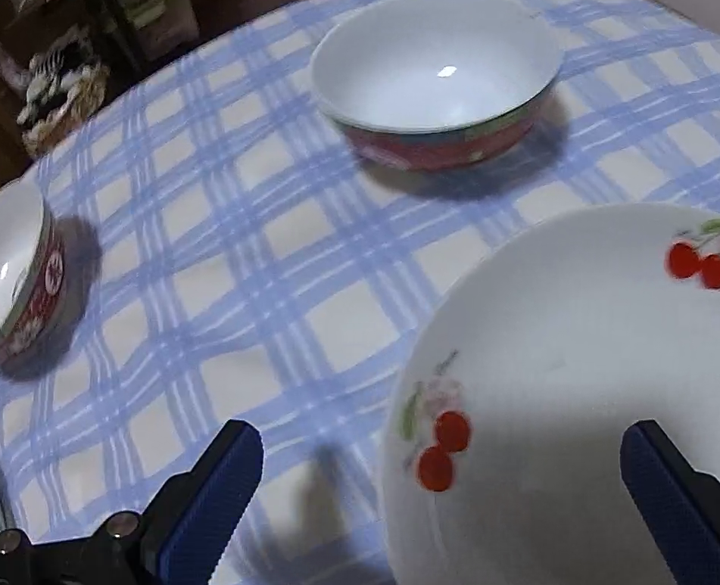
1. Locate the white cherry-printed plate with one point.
(601, 446)
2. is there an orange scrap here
No
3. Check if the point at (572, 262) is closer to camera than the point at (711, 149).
Yes
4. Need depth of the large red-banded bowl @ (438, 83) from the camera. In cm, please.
21.5
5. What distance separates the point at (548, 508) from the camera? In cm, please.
13.4
